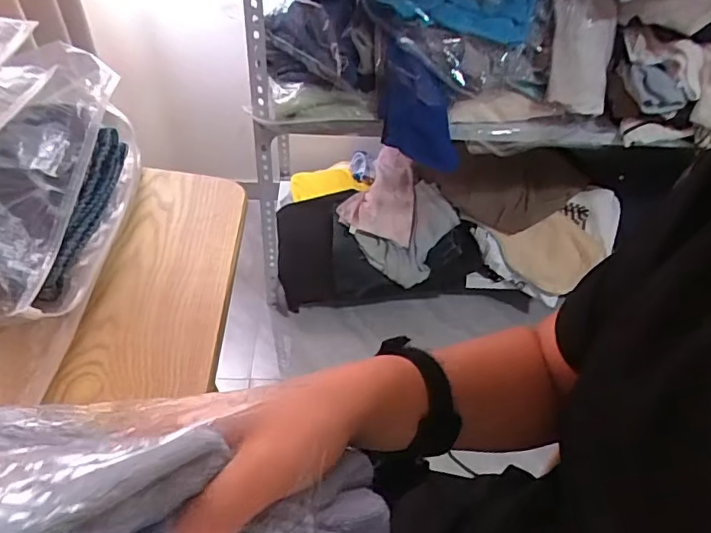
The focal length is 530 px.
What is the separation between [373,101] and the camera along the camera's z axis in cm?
94.3

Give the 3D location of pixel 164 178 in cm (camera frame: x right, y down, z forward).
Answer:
(-22.3, -10.3, 62.1)

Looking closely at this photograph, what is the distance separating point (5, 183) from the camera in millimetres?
477

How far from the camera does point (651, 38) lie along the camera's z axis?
3.332ft

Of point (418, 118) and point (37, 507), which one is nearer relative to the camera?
point (37, 507)

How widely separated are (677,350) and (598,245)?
1.146 metres

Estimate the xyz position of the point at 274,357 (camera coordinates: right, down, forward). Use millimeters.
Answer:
(-205, 233, 1356)

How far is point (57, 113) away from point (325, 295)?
2.863 feet

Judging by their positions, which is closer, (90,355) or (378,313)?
(90,355)

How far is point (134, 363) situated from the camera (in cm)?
45.7

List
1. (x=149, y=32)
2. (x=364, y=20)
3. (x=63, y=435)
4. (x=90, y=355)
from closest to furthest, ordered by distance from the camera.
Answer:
(x=63, y=435) → (x=90, y=355) → (x=364, y=20) → (x=149, y=32)

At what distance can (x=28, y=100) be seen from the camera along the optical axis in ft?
1.787

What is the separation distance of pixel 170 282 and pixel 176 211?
0.099 meters

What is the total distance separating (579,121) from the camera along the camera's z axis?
3.365 feet

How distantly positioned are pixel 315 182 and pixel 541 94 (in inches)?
24.25

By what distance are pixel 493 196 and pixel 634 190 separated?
0.488 meters

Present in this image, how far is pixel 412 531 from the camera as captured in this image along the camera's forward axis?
496mm

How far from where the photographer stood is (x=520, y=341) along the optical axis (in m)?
0.402

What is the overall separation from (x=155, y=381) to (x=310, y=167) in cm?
120.5

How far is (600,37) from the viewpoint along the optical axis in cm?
102.8

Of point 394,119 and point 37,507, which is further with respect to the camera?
point 394,119

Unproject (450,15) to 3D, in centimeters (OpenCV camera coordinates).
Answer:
(15.8, -41.9, 88.9)

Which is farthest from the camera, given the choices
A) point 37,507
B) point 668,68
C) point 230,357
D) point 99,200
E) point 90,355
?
point 230,357
